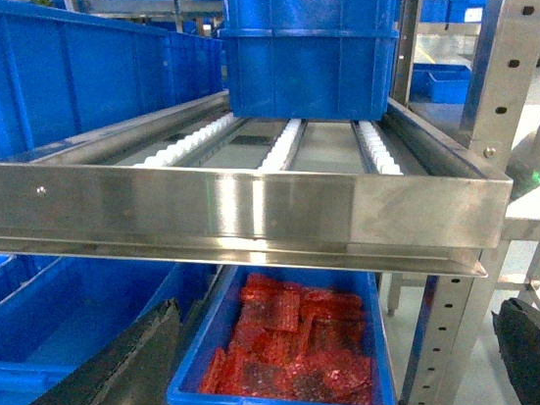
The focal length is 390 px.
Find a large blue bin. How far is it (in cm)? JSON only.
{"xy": [311, 41], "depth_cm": 75.2}
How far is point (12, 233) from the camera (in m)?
0.41
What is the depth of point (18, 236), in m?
0.41
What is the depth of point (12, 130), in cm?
43.4
